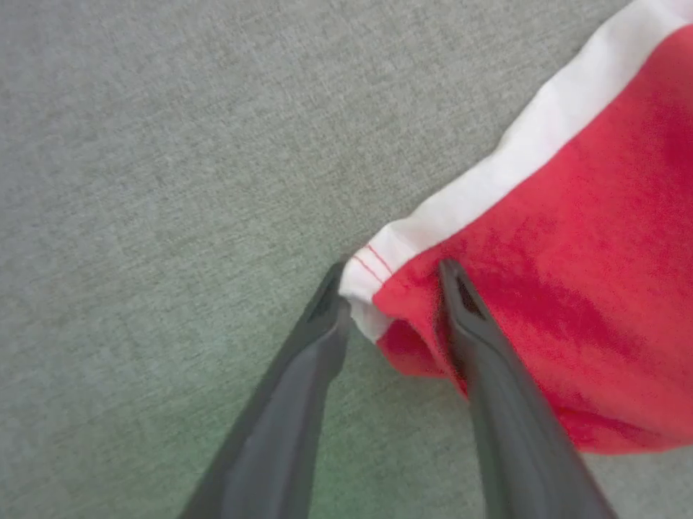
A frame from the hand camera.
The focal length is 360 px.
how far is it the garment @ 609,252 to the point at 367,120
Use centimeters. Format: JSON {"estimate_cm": 8.0}
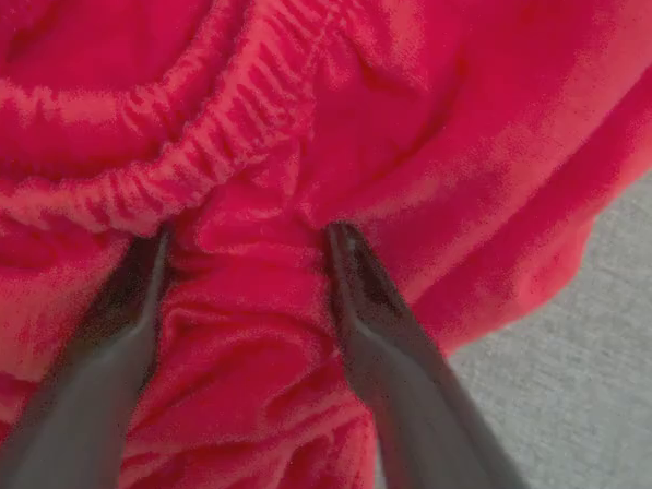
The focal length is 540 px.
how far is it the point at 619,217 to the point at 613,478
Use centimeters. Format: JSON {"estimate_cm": 5.4}
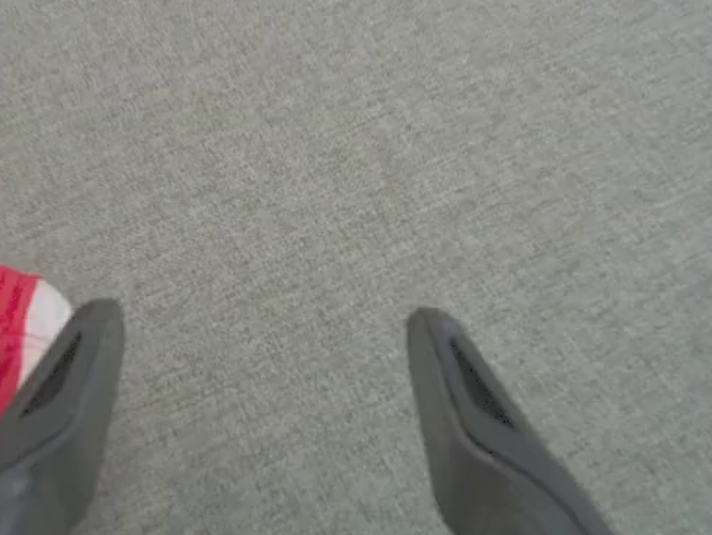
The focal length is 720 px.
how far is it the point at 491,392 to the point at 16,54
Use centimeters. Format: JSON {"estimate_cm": 14.7}
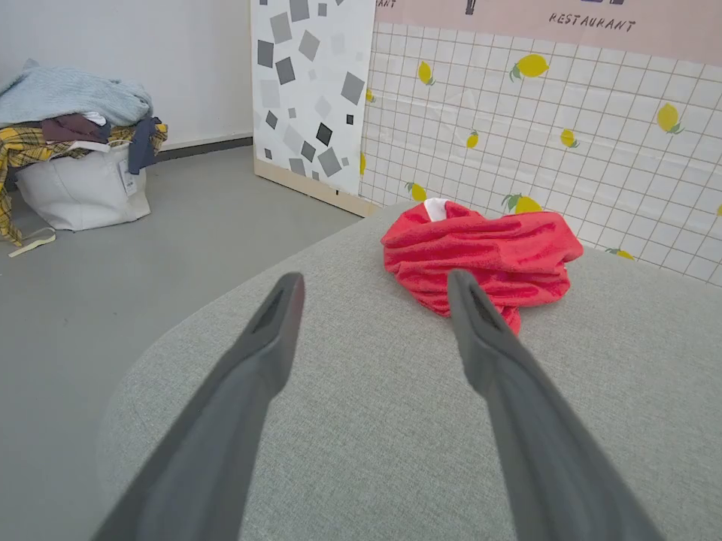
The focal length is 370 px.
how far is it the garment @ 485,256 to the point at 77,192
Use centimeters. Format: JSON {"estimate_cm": 123.7}
